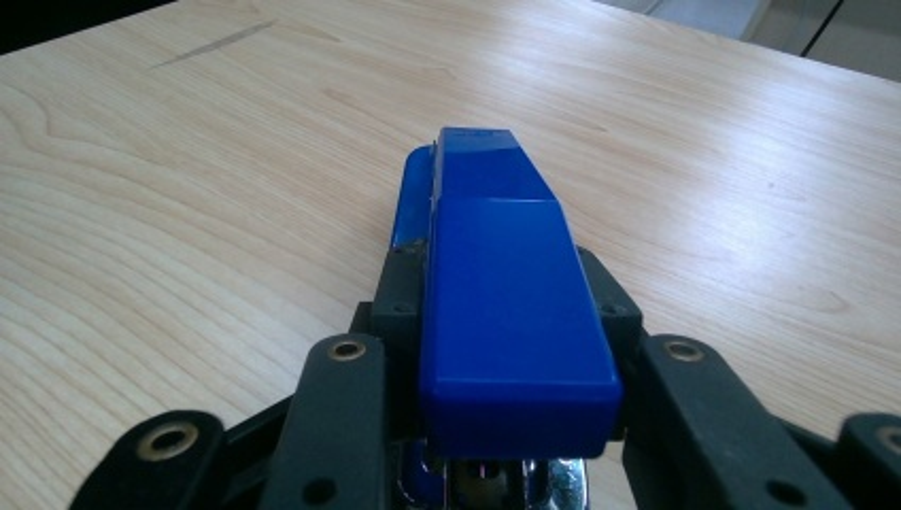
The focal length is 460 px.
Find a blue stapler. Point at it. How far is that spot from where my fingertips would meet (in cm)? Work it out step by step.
Where the fingertips would meet: pixel (486, 281), depth ≈ 11.2 cm
Blue stapler: pixel (496, 309), depth ≈ 7.4 cm
Forward = object depth - fingertip depth = 7.4 - 11.2 = -3.8 cm
Right of the fingertips ≈ -0.1 cm
Down from the fingertips ≈ 0.2 cm
Straight-line distance = √(forward² + right² + down²) = √((-3.8)² + (-0.1)² + 0.2²) = 3.8 cm
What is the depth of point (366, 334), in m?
0.076
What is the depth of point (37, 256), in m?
0.164
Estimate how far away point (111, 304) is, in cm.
15.2
